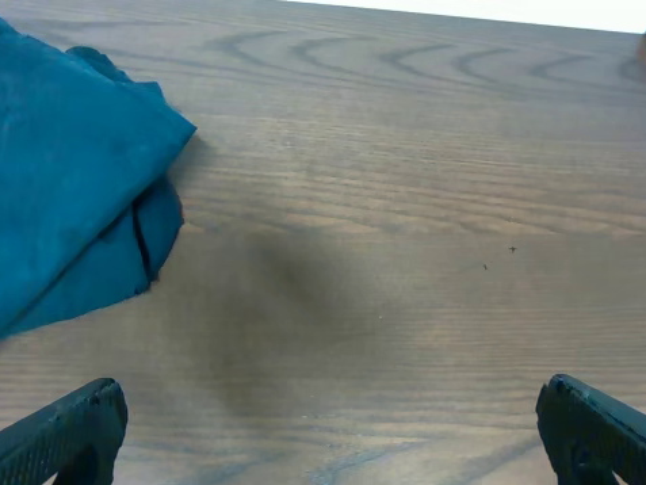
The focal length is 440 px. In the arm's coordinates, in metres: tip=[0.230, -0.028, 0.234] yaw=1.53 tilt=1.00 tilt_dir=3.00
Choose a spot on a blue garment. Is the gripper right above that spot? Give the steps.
Blue garment: at (42, 141)
Spot straight below the gripper: (276, 469)
Offset right in the image ~ -0.181 m
Offset up in the image ~ 0.196 m
Image right, in the arm's axes = (cos(yaw), sin(yaw)) = (cos(1.53), sin(1.53)) = (0.041, 0.999)
Image up, in the arm's axes = (-sin(yaw), cos(yaw)) = (-0.999, 0.041)
Move = offset right * image right + offset up * image up = -0.181 * (0.041, 0.999) + 0.196 * (-0.999, 0.041) = (-0.203, -0.173) m
Target = tip + move = (0.230, -0.028) + (-0.203, -0.173) = (0.027, -0.201) m
Length of the move = sqrt((-0.203)**2 + (-0.173)**2) = 0.267 m
Lined up (within 0.02 m)? 0.267 >= 0.02, so no
